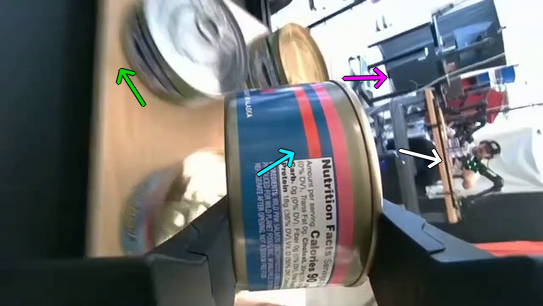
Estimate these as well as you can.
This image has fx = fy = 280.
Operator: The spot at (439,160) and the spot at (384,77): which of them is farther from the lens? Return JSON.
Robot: {"value": "spot at (384,77)"}
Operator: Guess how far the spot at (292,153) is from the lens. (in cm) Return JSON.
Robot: {"value_cm": 8.0}
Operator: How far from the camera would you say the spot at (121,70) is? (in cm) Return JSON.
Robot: {"value_cm": 17.2}
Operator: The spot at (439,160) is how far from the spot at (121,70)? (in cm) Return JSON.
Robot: {"value_cm": 292.7}
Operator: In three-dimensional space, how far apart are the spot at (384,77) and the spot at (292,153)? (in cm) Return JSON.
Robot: {"value_cm": 384.1}
